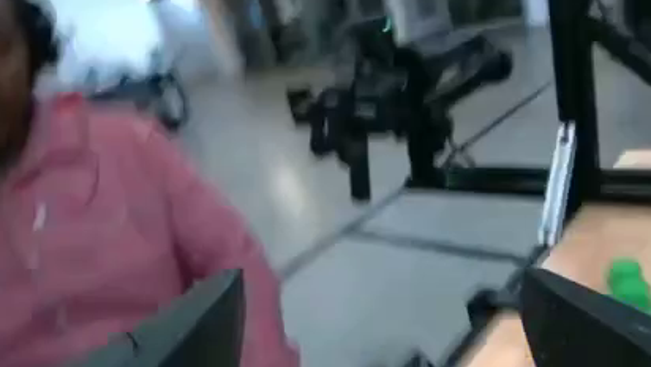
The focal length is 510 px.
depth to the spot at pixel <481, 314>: 49.2 centimetres
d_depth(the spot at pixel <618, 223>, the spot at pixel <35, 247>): 12.4 centimetres
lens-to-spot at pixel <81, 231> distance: 45.5 centimetres
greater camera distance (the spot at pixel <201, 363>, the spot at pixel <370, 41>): the spot at pixel <370, 41>
